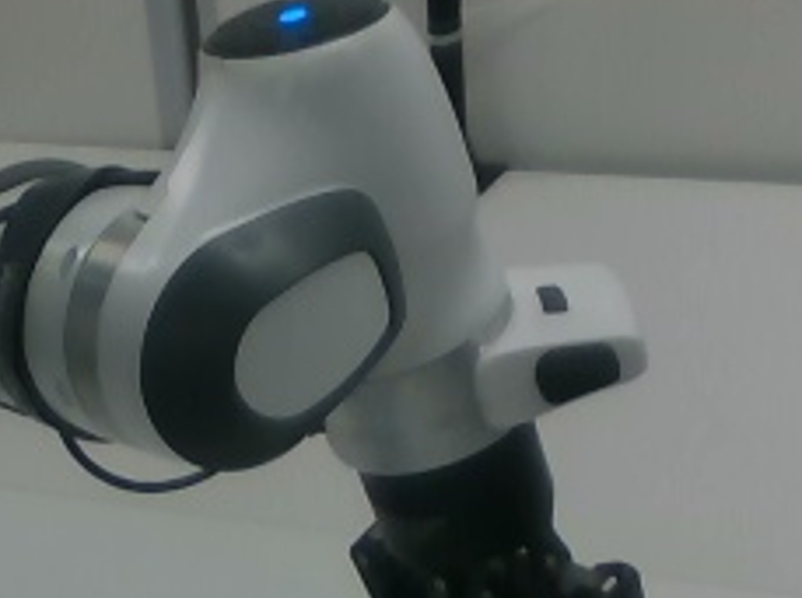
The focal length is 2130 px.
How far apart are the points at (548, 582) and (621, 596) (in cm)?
3.0
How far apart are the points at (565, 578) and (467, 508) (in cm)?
5.6
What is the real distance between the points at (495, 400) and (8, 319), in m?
0.189
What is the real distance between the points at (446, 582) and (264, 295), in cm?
22.4
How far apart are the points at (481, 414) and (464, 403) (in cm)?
1.0
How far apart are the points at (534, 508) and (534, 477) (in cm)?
1.3
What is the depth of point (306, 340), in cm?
73.6
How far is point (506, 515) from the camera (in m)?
0.851
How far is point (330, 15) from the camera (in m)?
0.747
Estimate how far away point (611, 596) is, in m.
0.856
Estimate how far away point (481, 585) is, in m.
0.889
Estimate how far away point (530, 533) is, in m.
0.861
